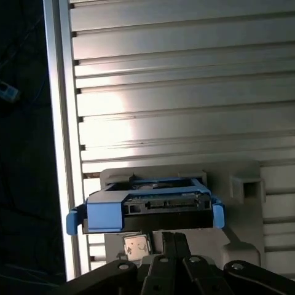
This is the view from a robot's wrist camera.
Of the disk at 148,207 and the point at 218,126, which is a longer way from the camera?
The point at 218,126.

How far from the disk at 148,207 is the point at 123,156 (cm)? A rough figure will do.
~16 cm.

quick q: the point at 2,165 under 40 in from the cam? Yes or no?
No.

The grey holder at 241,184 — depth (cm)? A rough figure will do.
~28 cm.

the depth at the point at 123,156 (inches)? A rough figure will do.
~13 in.

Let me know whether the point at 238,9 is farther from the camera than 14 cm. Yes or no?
Yes.

